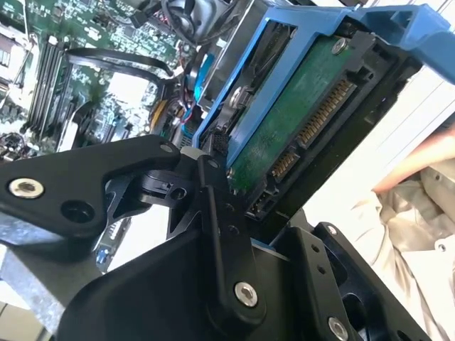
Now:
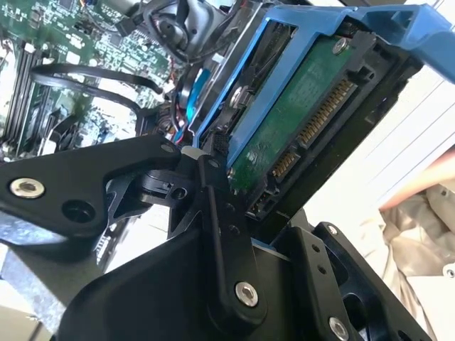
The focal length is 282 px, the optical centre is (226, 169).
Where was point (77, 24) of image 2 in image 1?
[94, 18]
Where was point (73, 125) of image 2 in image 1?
[91, 109]
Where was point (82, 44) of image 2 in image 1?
[99, 36]
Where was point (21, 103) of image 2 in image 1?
[44, 91]
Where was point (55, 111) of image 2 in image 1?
[73, 99]
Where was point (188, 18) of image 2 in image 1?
[194, 10]
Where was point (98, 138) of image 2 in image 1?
[113, 123]
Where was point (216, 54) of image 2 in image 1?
[220, 39]
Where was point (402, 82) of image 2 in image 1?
on the gripper
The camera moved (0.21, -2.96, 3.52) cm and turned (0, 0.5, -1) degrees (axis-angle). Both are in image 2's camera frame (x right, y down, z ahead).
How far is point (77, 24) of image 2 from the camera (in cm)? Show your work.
Same point in image 1: (94, 18)
Lens distortion: small
With the camera's turn undone = (94, 18) rotated by (0, -0.5, 1) degrees = (94, 15)
Shift in x = 94 - 77 = 17 px
Pixels from centre = 94 - 226 = -132 px
Depth = (focal length · move right - pixels from centre · move ahead) / shift = (282 · 0.21 - (-132) · 3.52) / 17 = (59.22 - (-464.64)) / 17 = 523.86 / 17 = 30.8 cm
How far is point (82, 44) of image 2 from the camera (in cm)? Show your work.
Same point in image 1: (99, 36)
Lens distortion: small
With the camera's turn undone = (99, 36) rotated by (0, -0.5, 1) degrees = (98, 33)
Shift in x = 98 - 82 = 16 px
Pixels from centre = 98 - 226 = -128 px
Depth = (focal length · move right - pixels from centre · move ahead) / shift = (282 · 0.21 - (-128) · 3.52) / 16 = (59.22 - (-450.56)) / 16 = 509.78 / 16 = 31.9 cm
